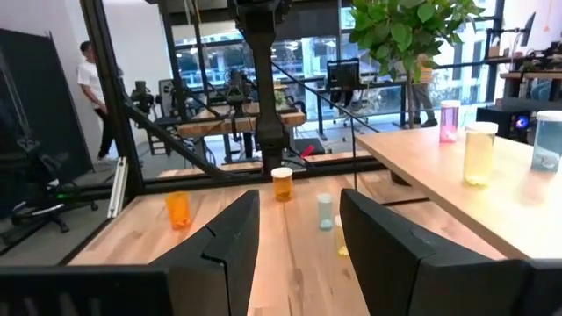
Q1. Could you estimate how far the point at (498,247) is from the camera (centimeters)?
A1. about 20.7 cm

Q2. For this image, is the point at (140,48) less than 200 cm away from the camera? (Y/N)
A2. N

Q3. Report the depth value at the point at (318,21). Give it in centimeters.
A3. about 305.3 cm

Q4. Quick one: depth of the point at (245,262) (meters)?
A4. about 0.078 m

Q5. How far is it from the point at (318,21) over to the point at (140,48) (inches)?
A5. about 73.1 in

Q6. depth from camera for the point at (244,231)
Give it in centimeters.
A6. about 7.7 cm

